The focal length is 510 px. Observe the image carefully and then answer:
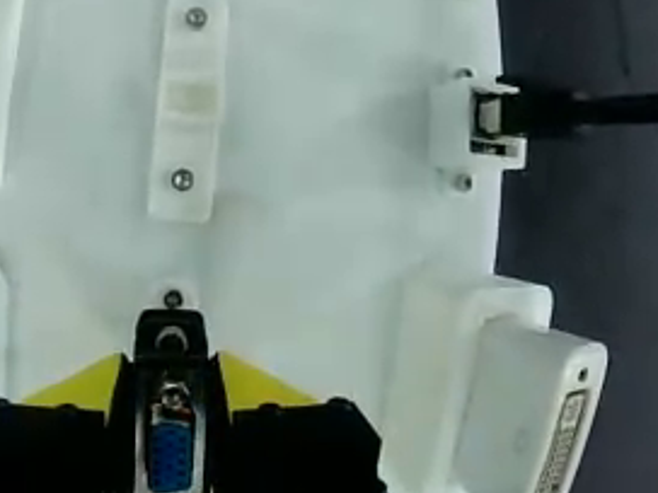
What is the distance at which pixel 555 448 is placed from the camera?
9.5cm

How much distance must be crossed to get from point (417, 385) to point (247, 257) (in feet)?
0.184

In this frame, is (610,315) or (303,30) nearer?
(303,30)

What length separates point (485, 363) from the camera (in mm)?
114

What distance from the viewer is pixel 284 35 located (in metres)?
0.124

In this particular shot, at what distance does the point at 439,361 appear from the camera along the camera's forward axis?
12.3cm

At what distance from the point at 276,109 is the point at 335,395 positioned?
0.079 m

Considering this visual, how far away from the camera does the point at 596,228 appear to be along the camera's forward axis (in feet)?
0.596

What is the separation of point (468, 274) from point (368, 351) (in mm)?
35

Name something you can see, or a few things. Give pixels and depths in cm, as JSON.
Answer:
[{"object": "white socket block", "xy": [528, 421], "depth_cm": 9.8}]

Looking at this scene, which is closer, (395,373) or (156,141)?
(156,141)

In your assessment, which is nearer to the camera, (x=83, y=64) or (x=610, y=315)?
(x=83, y=64)

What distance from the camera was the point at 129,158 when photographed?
0.115 metres

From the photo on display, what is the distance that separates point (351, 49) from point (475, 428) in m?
0.101

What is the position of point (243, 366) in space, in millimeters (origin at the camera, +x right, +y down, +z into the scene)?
(-18, 27, 112)

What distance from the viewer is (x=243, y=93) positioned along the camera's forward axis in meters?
0.122

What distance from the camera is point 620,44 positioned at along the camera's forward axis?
0.596ft

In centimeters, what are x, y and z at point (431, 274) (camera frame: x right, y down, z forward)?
(2.9, 0.8, 14.1)
